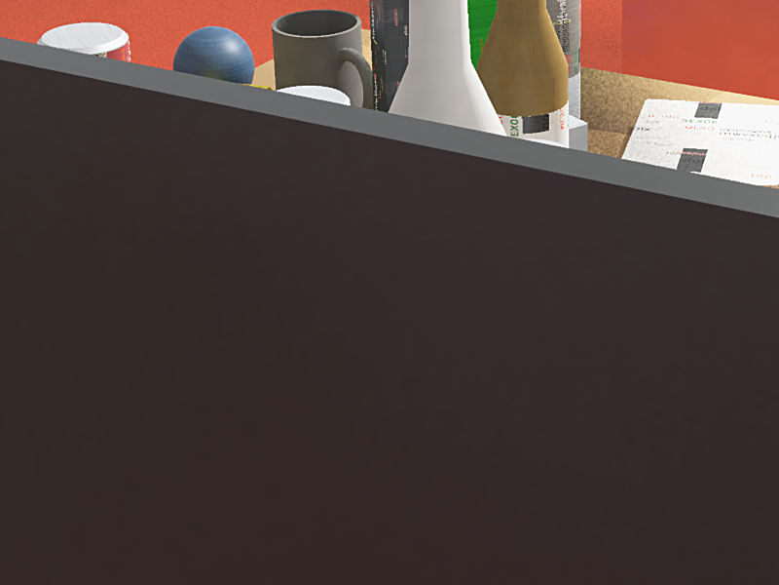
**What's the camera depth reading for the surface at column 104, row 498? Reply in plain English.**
The distance from the camera to the surface at column 104, row 498 is 32.8 inches.

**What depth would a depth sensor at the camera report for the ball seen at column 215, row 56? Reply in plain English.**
The ball seen at column 215, row 56 lies at roughly 65.7 inches from the camera.

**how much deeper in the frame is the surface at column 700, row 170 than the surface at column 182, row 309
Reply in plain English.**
The surface at column 700, row 170 is more remote from the camera than the surface at column 182, row 309 by 28.7 inches.

